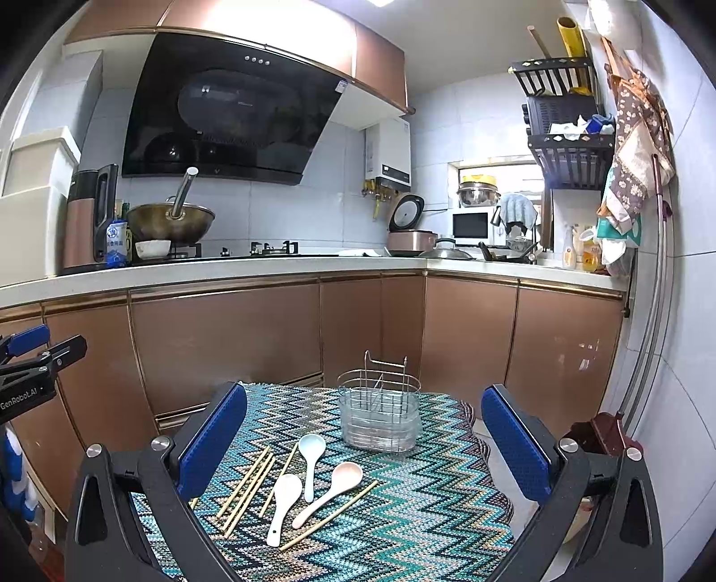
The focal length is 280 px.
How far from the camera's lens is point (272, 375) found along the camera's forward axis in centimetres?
77.8

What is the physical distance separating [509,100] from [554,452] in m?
2.031

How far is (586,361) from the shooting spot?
781 millimetres

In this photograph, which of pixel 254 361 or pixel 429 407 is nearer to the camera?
pixel 429 407

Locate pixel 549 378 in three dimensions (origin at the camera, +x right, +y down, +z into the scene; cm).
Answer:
(73.6, 29.1, 89.4)

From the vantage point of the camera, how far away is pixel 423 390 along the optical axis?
136.1 cm

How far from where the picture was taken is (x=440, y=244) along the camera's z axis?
1.349 metres

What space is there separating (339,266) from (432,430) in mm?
581

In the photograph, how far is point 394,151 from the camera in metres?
1.610

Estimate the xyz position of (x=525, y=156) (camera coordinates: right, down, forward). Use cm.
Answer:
(98.3, -90.6, 129.7)

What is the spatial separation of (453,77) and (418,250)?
4.475 ft

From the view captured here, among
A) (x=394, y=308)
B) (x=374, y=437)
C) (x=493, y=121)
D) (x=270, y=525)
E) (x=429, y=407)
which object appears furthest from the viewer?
(x=493, y=121)

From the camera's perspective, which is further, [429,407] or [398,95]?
[398,95]

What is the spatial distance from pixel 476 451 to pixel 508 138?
175.9cm

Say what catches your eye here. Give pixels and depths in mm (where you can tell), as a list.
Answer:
- zigzag-patterned cloth [425,506]: 321 mm
- white counter [269,264]: 716 mm
- clear tray [379,412]
- wok [172,220]: 625 mm

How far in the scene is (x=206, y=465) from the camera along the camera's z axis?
74mm

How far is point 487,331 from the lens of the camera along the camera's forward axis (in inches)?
42.64

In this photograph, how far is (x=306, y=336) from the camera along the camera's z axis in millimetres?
849
